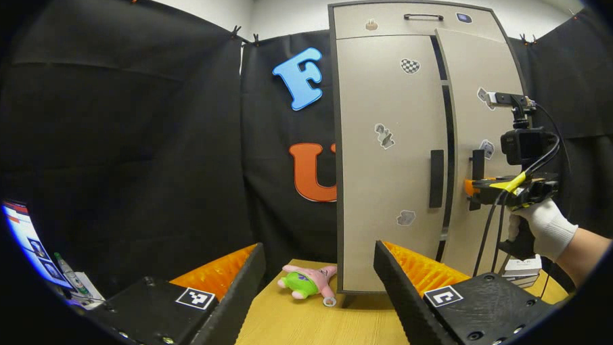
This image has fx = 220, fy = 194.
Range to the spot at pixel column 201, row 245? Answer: 84.2 cm
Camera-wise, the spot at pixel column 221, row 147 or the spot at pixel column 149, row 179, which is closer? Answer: the spot at pixel column 149, row 179
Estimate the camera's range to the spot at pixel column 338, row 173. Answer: 53.9 cm
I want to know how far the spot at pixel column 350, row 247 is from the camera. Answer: 56.5 cm
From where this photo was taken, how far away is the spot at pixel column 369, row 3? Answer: 43.5 cm
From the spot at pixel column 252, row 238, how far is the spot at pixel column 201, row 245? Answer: 31.5 cm
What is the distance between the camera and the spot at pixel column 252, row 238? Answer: 110.4 cm
